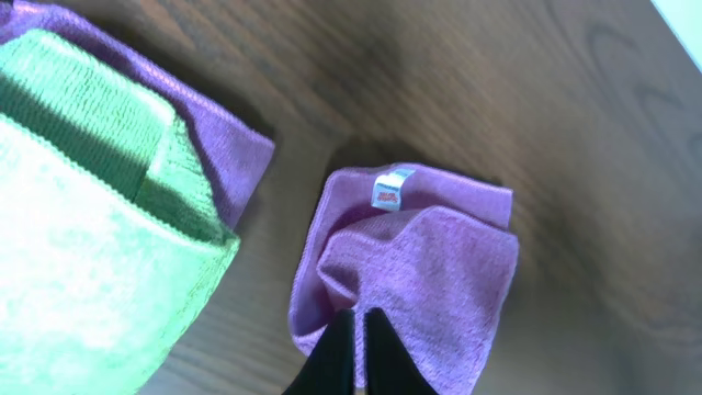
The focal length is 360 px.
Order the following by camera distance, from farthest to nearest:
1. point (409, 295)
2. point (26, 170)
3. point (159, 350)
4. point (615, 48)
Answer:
point (615, 48) → point (409, 295) → point (159, 350) → point (26, 170)

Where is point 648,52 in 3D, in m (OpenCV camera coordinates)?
(0.341, -0.169, 0.407)

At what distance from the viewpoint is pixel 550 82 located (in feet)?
1.110

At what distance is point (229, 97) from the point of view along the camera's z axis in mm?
218

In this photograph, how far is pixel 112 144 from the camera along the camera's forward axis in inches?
5.73

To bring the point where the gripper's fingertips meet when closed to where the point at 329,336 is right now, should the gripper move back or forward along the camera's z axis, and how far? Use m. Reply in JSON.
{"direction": "back", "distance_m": 0.019}

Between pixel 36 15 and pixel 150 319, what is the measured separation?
13.9cm

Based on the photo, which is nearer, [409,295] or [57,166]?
[57,166]

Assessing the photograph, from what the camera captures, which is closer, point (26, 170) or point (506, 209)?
point (26, 170)

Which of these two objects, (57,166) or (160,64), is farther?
(160,64)

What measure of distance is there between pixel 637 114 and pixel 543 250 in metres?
0.212

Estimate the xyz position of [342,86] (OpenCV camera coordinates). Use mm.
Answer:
(-8, -79, 250)

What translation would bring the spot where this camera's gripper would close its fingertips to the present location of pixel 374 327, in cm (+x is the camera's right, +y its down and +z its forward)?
(0.5, -0.5, -1.7)

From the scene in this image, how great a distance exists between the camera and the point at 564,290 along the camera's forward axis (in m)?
0.357

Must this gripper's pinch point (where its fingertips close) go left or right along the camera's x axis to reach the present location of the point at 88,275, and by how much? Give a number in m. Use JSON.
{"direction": "left", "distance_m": 0.104}

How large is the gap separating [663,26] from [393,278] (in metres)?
0.460

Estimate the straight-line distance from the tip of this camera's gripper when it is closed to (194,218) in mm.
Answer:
101

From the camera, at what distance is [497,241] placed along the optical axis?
0.874ft

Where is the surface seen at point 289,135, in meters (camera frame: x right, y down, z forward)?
(-0.043, -0.041, 0.235)

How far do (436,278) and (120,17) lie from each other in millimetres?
253

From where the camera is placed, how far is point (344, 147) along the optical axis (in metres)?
0.252

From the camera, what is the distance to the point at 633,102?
398mm

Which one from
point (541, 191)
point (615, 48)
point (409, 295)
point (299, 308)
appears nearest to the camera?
point (299, 308)

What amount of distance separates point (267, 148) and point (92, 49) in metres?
0.089

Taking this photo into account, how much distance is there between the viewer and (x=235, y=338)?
22.5 cm

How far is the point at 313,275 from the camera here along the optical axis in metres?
0.233

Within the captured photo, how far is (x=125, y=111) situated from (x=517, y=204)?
0.305 metres
